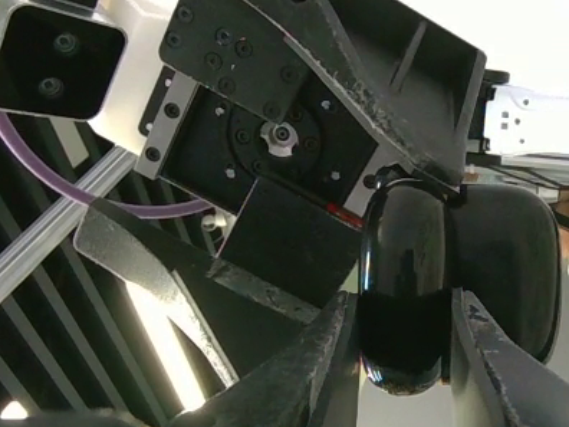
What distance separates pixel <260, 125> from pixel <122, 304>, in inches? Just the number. 110.9
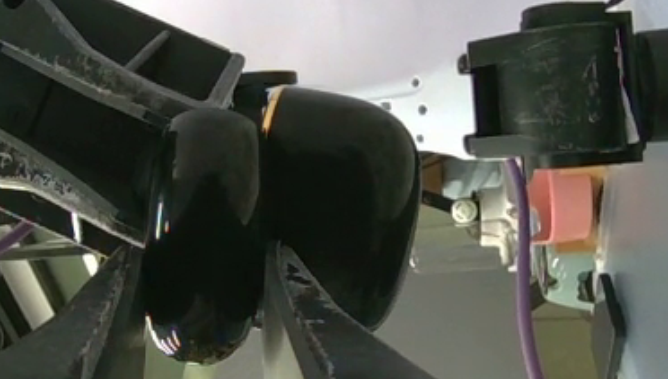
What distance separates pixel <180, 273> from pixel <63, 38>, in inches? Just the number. 3.0
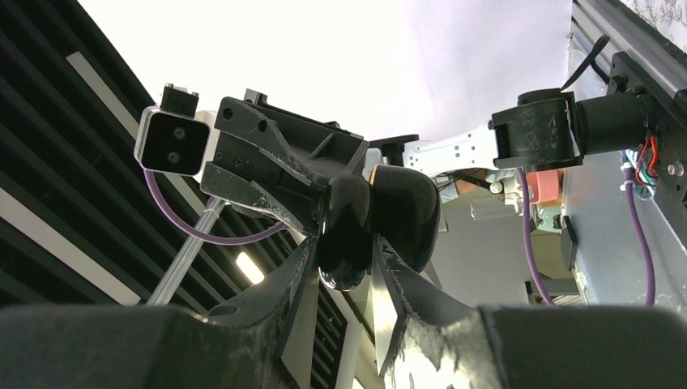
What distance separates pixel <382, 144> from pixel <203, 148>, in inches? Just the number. 15.3
